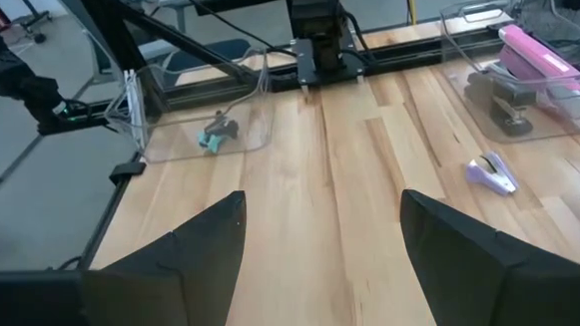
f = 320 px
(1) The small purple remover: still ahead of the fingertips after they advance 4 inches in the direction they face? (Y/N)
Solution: Y
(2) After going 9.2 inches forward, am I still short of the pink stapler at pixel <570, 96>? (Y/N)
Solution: Y
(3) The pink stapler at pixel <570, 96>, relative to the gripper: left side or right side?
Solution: Right
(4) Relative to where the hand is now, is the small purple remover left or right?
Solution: Right
